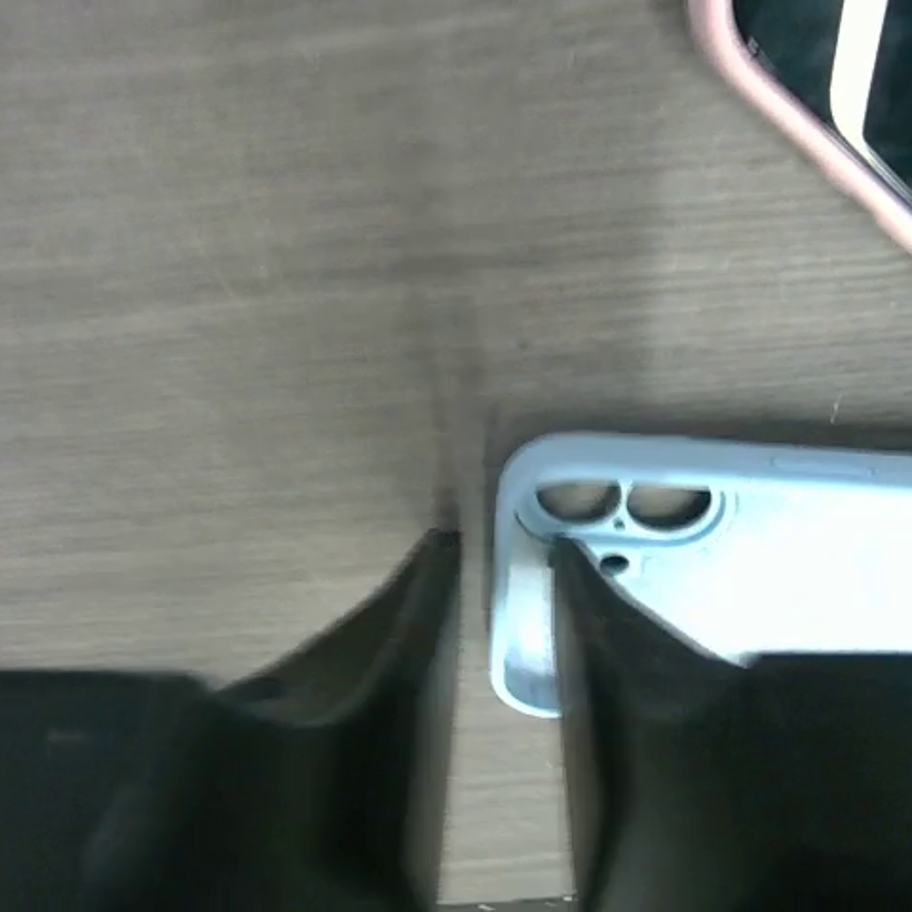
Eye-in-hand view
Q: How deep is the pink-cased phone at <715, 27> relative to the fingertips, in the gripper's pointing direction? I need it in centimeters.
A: The pink-cased phone at <715, 27>: 1.9 cm.
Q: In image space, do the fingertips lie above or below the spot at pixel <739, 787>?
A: The fingertips appear above the spot at pixel <739, 787> in the photo.
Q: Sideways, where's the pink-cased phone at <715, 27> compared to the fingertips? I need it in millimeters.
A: Probably 28 mm right.
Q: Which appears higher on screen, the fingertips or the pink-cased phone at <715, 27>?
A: In the photo, the pink-cased phone at <715, 27> appears higher than the fingertips.
